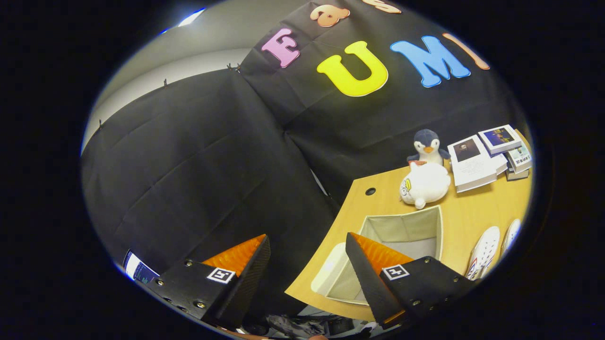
The spot at pixel (214, 91) is how far from the penguin plush at pixel (427, 146)? No need to be exact.
Straight line: 1.22 m.
What depth does the camera see the white plush toy at pixel (425, 184) at? No need to be exact.
0.39 m or so.
How far from the camera would you say the penguin plush at pixel (427, 146) is? No need to be exact.
It's about 0.42 m away.
Who is nearer to the camera, the spot at pixel (331, 177) or the spot at pixel (289, 222)?
The spot at pixel (289, 222) is nearer the lens.
Give me the range from the camera to the spot at pixel (212, 252). No need to be exact.
Depth: 0.58 m.
Camera-to-spot at pixel (241, 150) range? No need to be exact.
Depth: 0.82 m.
